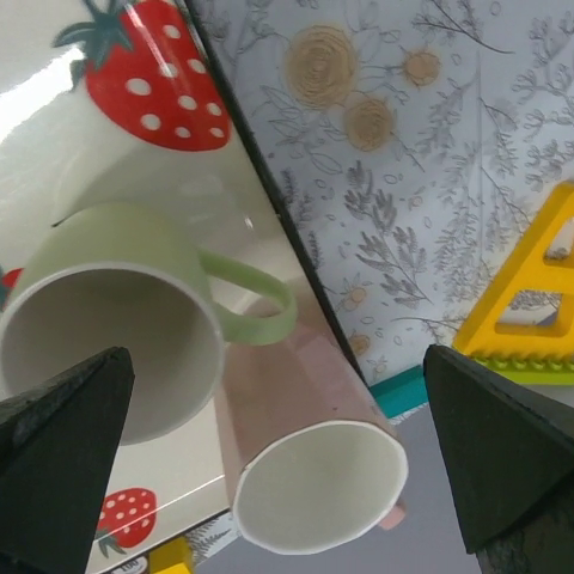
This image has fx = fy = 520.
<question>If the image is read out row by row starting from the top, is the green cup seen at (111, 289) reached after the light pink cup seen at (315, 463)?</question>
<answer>no</answer>
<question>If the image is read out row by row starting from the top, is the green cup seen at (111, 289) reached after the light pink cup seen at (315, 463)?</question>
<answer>no</answer>
